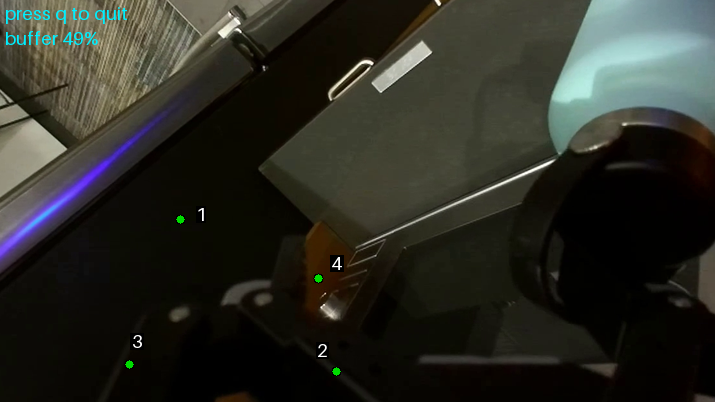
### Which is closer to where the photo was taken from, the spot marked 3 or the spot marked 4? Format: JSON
{"estimate": "spot marked 3"}

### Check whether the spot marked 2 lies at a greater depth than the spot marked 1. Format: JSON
{"estimate": false}

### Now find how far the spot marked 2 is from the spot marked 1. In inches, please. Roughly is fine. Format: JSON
{"estimate_in": 22}

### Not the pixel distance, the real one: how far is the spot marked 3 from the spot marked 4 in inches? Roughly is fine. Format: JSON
{"estimate_in": 22}

